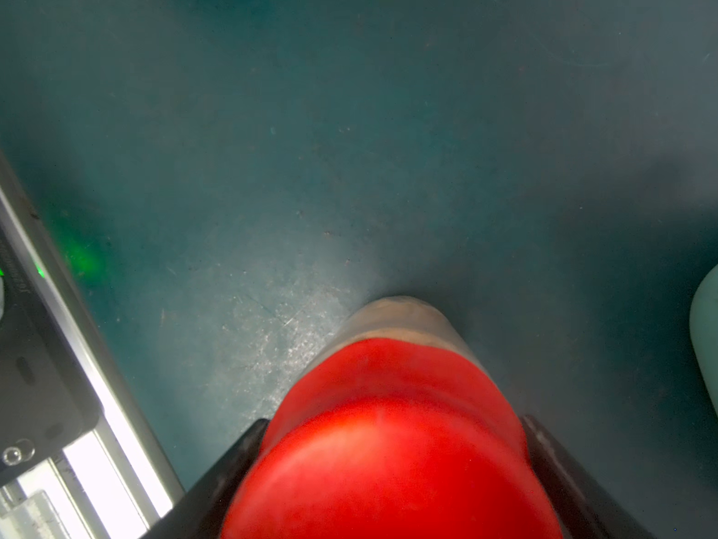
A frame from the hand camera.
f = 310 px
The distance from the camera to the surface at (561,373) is 17.7 centimeters.
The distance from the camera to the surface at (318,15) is 19.1 centimeters.
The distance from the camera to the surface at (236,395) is 19.6 centimeters.
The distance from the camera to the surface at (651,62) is 17.1 centimeters.
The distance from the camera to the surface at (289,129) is 19.3 centimeters.
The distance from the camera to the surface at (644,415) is 17.3 centimeters.
